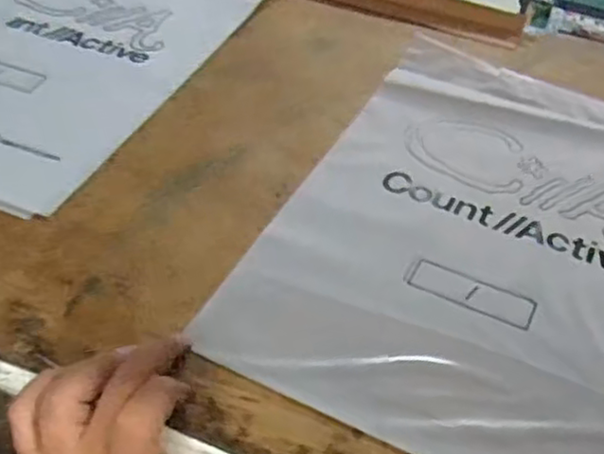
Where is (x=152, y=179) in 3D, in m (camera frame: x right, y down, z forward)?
(-0.100, -0.032, 0.475)

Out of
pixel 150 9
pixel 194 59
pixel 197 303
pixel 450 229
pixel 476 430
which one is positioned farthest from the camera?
pixel 150 9

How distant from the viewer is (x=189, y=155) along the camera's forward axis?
490 millimetres

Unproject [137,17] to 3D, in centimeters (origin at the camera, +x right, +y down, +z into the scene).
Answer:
(-14.3, -18.4, 62.5)

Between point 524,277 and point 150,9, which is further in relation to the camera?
point 150,9

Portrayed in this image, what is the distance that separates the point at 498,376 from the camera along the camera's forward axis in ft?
1.199

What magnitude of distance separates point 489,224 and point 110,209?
0.249 meters

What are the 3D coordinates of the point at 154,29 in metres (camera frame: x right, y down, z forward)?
(-0.125, -0.169, 0.609)

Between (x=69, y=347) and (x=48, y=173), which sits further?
(x=48, y=173)

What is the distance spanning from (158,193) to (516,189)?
9.68 inches

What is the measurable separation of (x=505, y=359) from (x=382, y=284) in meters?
0.086

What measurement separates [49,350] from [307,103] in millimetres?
262

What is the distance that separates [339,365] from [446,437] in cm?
7.0

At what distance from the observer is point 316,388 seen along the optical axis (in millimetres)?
364

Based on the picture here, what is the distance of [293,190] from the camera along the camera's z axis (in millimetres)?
470

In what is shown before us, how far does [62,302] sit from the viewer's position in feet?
1.307

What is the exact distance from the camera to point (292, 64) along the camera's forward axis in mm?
557

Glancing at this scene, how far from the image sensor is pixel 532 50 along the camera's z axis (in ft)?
1.970

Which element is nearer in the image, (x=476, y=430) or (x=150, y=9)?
(x=476, y=430)

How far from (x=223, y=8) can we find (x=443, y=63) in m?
0.206

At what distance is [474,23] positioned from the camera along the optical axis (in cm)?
63.2

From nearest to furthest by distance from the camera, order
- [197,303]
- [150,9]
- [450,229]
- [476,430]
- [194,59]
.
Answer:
[476,430] → [197,303] → [450,229] → [194,59] → [150,9]

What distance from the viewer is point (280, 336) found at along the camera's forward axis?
0.384 meters
